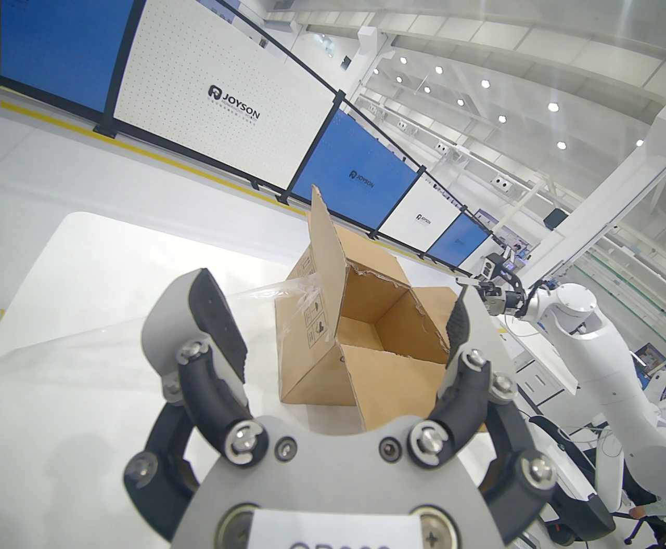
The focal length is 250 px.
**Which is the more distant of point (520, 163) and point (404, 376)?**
Point (520, 163)

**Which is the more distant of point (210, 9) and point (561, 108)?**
Point (561, 108)

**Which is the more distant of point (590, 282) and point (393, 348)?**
Point (590, 282)

